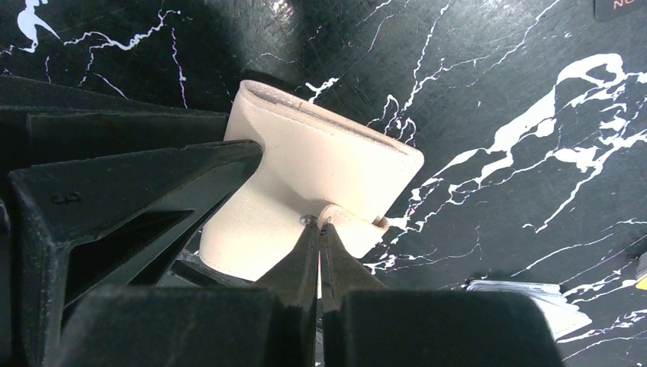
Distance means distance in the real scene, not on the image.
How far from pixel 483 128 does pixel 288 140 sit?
7.9 centimetres

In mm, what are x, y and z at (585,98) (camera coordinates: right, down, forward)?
(99, -34, 124)

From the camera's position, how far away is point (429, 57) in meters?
0.118

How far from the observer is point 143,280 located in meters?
0.113

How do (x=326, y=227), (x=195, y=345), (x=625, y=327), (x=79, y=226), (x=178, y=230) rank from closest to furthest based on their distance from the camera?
(x=195, y=345) → (x=79, y=226) → (x=178, y=230) → (x=326, y=227) → (x=625, y=327)

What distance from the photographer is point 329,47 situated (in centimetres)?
11.8

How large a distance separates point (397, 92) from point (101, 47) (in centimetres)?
11.3

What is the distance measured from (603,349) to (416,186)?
226mm

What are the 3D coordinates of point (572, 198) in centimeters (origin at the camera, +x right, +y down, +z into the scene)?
(11.8, 0.5, 15.5)

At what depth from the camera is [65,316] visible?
3.02 inches

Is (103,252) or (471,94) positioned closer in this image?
(103,252)

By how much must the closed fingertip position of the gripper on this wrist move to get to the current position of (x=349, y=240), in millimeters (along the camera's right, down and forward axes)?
(14, 7, 11)

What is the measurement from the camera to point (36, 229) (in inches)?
2.44

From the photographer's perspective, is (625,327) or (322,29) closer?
(322,29)

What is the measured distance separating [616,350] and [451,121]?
25.2 centimetres

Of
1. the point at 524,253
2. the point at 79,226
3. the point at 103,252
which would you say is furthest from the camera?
the point at 524,253

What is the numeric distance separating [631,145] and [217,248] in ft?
0.627

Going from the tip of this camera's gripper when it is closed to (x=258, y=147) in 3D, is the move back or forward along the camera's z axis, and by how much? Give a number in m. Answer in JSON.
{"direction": "back", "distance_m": 0.019}

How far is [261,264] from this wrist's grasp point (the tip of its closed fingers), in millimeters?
45

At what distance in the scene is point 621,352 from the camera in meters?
0.249

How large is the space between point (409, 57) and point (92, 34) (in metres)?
0.116

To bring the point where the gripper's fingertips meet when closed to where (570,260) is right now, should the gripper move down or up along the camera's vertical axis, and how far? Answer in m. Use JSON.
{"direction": "down", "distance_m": 0.022}

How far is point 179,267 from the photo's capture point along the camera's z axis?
22.1cm

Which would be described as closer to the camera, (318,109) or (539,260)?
(318,109)

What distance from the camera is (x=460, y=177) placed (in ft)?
0.499

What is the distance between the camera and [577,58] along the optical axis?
115mm

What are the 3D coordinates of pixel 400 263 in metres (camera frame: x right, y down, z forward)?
(0.045, 0.045, 0.195)
